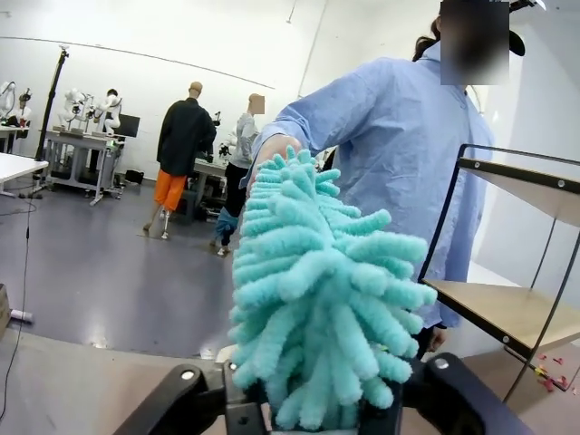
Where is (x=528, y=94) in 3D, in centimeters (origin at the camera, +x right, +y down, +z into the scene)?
(154.8, -93.0, 165.7)

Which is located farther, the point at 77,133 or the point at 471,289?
the point at 77,133

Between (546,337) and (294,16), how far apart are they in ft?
21.624

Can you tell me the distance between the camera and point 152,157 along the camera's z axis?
18.377 feet

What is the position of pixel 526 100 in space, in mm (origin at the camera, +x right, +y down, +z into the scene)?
(1524, -887, 1662)

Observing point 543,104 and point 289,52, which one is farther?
point 289,52

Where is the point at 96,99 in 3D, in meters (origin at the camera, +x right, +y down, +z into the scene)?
(-3.730, -2.512, 4.952)

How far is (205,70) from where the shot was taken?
5.302 m

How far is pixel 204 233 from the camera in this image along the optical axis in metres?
3.977

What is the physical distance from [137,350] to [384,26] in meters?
6.470

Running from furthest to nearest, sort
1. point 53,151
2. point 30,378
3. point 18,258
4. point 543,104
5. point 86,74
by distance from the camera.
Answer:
point 86,74 > point 53,151 > point 18,258 > point 543,104 > point 30,378

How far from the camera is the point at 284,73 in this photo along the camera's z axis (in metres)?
5.650

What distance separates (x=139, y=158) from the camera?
5534 millimetres

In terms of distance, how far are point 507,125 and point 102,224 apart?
3947 mm

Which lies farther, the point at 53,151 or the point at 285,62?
the point at 285,62

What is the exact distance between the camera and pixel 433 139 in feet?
1.948

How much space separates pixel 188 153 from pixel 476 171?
10.288ft

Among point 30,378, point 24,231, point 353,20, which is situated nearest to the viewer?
point 30,378

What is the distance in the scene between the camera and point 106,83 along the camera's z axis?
4.912 meters

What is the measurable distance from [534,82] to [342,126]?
2062 millimetres

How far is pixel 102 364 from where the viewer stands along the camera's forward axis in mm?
1413

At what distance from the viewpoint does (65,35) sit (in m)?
4.313

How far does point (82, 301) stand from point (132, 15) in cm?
548.0
